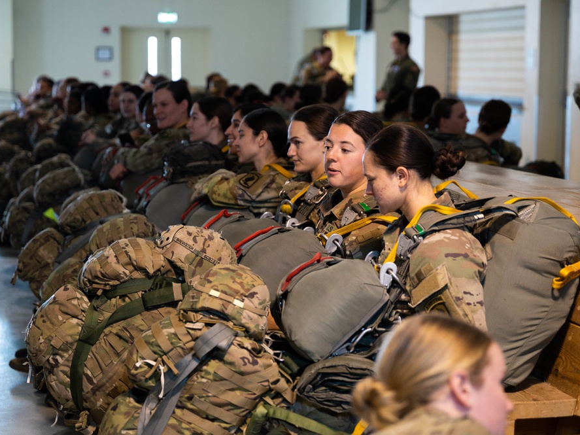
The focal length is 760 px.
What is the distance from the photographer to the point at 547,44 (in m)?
7.47

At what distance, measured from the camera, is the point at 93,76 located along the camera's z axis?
17.6 m

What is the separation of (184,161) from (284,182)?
34.8 inches

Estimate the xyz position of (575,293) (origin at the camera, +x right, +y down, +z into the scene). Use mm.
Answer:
(896, 238, 2377)

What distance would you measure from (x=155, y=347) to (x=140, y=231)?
5.11ft

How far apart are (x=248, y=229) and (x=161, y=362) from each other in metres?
1.12

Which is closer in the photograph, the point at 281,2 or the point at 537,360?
the point at 537,360

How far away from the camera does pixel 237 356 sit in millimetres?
2170

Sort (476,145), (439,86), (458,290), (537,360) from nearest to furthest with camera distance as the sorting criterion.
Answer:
1. (458,290)
2. (537,360)
3. (476,145)
4. (439,86)

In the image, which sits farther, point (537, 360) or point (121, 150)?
point (121, 150)

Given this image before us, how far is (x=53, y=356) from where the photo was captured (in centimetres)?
279

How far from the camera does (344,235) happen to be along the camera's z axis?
112 inches

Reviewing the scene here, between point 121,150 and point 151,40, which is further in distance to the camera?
point 151,40

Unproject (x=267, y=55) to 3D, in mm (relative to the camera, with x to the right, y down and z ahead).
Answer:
(-534, -3781, 17640)

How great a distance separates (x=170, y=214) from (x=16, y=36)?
1478cm

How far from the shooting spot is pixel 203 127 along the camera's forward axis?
495 centimetres

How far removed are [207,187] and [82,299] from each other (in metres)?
1.26

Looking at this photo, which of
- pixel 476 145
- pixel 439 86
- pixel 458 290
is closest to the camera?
pixel 458 290

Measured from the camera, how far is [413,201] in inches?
96.7

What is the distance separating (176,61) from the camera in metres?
18.1

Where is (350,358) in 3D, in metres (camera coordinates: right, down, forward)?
(0.17, 0.40, 2.18)

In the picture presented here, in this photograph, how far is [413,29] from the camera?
10.4 m

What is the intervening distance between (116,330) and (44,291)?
1.31 meters
